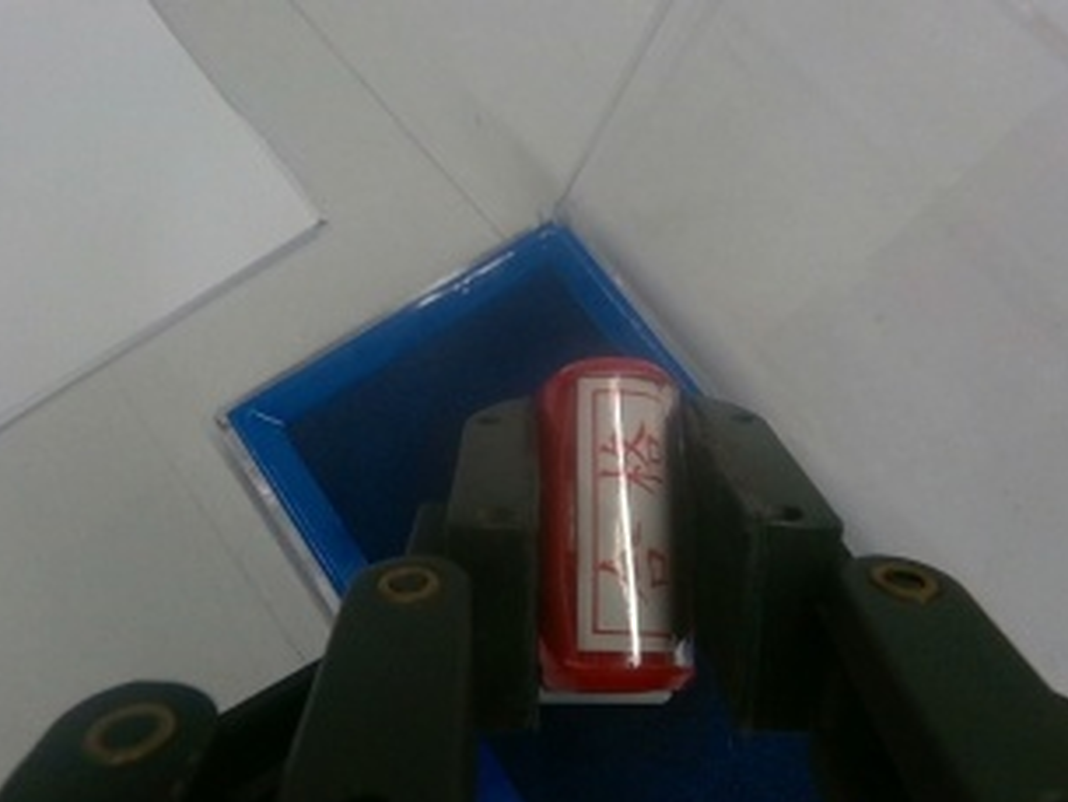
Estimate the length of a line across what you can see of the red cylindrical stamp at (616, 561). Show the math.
Real size ≈ 4.3 cm
Edge pixels: (616, 358), (616, 691)
Size in pixels = 691 − 358 = 333 px
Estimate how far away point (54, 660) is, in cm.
14.9
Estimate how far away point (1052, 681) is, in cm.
15.9
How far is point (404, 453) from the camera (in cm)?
15.1
